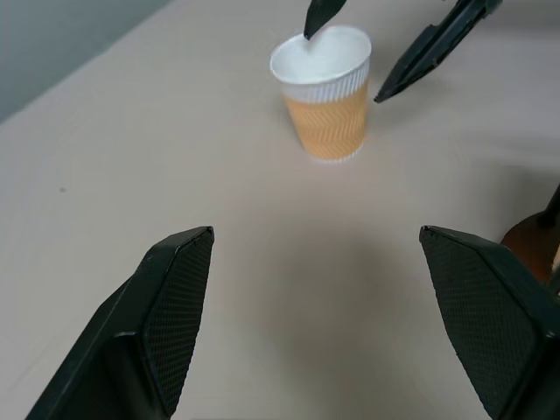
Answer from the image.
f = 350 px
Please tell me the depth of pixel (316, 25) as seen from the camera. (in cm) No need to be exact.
26
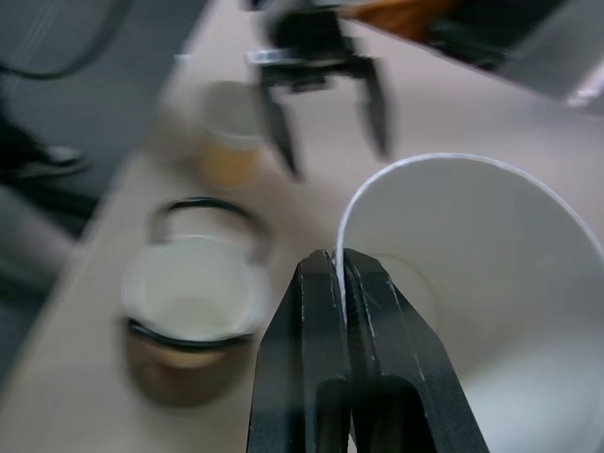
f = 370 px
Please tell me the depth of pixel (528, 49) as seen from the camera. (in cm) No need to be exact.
84
